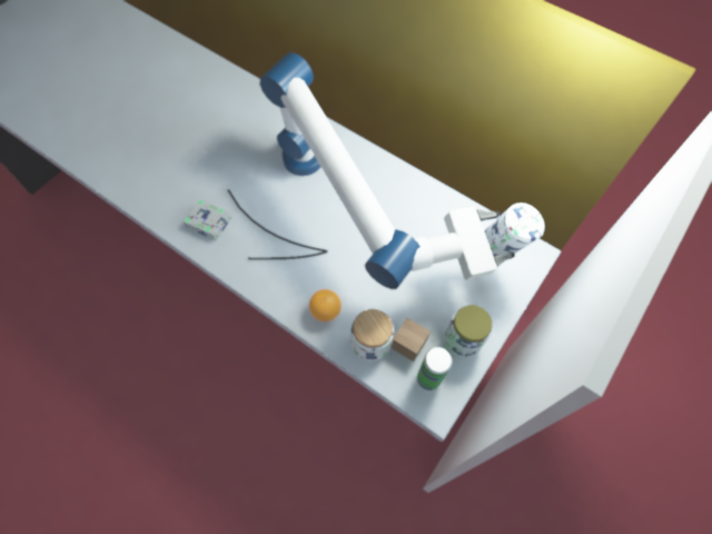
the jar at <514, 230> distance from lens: 3.4 ft.
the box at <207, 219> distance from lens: 4.2 ft.
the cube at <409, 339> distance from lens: 3.7 ft.
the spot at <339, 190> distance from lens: 3.5 ft.
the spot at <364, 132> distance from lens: 5.6 ft.
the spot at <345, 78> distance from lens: 5.1 ft.
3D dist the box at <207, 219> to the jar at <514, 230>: 2.3 ft.
